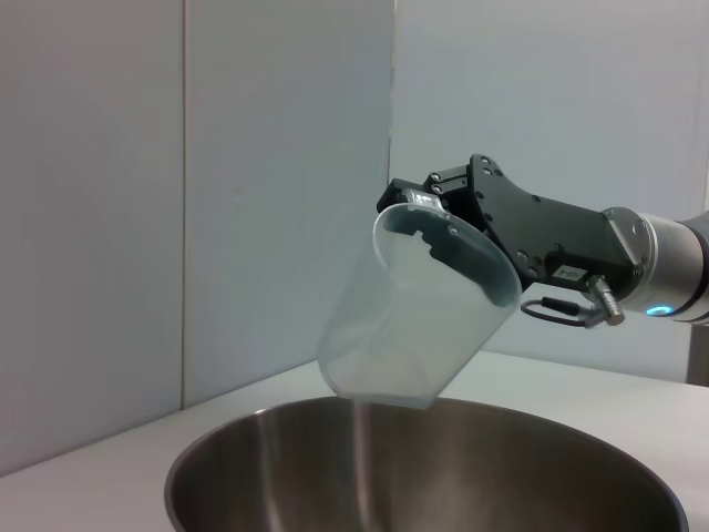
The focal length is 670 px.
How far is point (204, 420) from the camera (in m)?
0.60
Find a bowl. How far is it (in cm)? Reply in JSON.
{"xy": [428, 472], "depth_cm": 38.7}
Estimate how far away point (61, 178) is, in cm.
49.8
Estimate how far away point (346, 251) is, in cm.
84.9
